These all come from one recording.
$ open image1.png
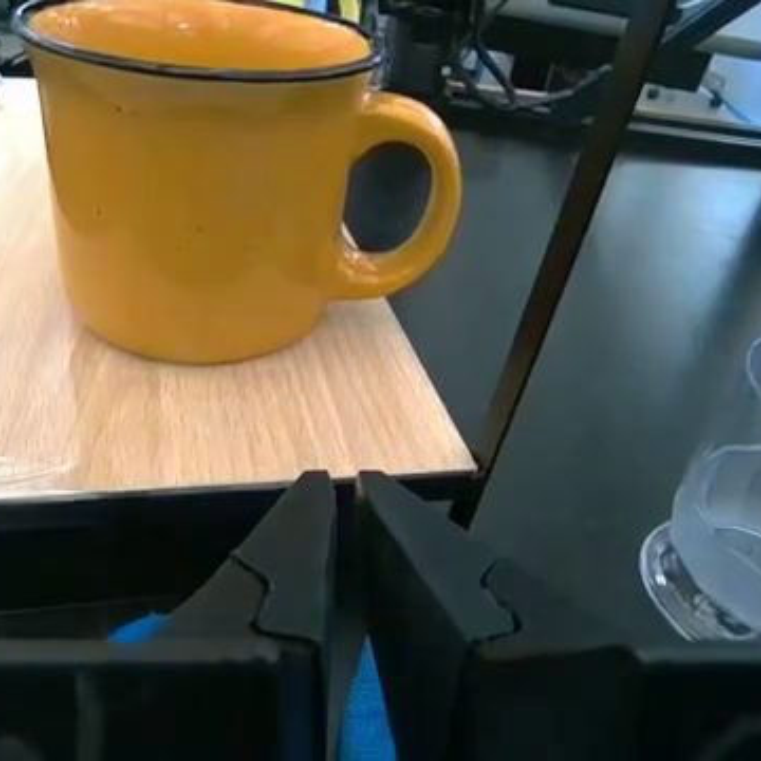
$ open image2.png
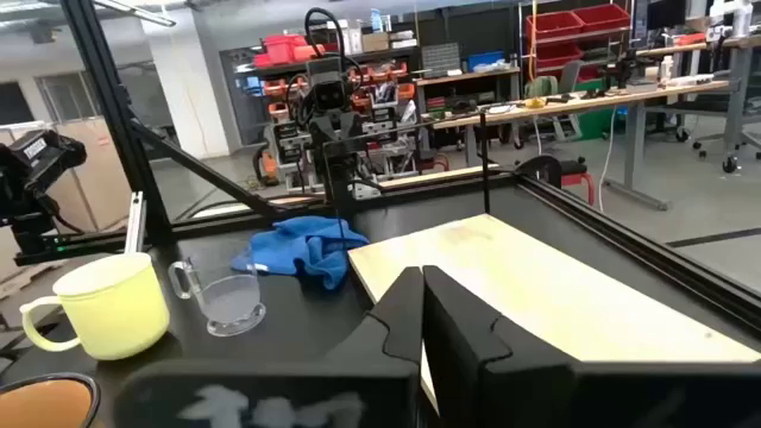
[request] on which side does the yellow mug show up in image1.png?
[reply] left
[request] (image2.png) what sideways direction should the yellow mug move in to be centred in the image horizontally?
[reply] right
